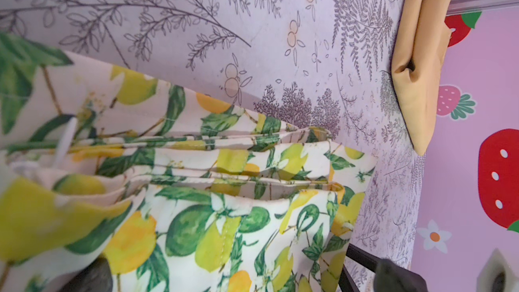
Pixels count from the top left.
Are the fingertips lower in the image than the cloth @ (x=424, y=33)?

Yes.

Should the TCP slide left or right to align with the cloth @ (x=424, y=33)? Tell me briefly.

Right!

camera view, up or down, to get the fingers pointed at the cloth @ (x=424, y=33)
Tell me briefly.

Up in the wrist-cam view.

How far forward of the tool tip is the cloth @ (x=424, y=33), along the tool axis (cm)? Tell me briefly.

Looks like 26.9 cm.

